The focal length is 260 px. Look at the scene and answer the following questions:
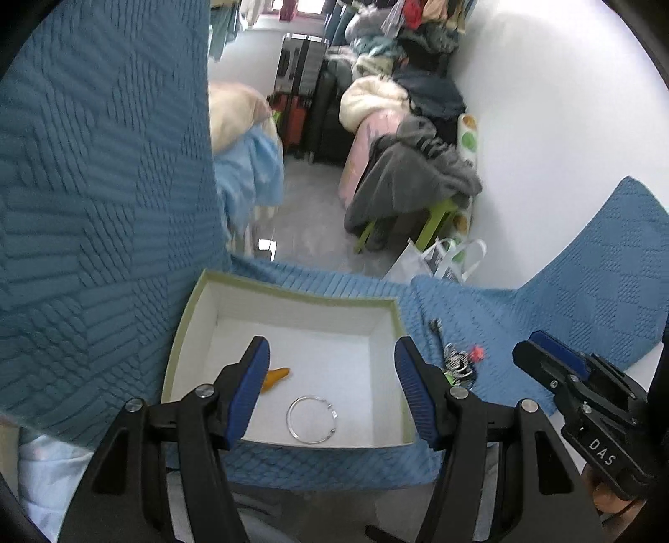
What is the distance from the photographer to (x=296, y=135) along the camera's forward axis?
148.3cm

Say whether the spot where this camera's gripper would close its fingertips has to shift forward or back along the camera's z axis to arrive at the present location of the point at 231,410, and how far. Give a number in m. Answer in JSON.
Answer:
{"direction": "back", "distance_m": 0.061}

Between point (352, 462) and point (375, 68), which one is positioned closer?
point (352, 462)

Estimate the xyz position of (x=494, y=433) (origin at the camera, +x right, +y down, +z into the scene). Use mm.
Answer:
(51, 49, 57)

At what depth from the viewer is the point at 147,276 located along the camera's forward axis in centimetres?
18.6

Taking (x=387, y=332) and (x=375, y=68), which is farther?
(x=375, y=68)

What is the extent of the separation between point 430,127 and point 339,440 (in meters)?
0.989

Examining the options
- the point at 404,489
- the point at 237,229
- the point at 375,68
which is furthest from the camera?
the point at 375,68

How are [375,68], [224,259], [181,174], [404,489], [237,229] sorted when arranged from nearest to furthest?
[181,174] → [404,489] → [224,259] → [237,229] → [375,68]

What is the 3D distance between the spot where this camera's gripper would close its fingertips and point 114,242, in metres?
0.168

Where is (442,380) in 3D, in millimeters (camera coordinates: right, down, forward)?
(41, 38, 83)

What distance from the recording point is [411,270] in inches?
31.18

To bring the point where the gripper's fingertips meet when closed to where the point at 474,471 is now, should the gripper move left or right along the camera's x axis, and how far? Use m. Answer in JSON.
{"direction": "right", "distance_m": 0.035}

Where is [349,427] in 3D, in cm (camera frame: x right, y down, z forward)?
(2.3, 20.0, 29.7)

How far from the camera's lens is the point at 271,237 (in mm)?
1088

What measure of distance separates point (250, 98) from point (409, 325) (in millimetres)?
557

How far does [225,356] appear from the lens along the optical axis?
321 mm

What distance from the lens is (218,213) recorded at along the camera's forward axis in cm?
33.7

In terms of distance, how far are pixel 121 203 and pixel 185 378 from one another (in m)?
0.194

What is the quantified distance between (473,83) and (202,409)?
150.3 centimetres

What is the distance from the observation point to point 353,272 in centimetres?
105.4

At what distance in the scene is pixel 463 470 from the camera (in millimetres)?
42

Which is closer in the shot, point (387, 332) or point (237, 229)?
point (387, 332)

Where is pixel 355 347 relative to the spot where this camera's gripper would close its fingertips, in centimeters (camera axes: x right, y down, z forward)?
(3.5, 7.4, 24.5)

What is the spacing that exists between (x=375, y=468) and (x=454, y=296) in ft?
1.233

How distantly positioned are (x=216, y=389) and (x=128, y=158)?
181 mm

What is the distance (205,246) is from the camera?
1.014 ft
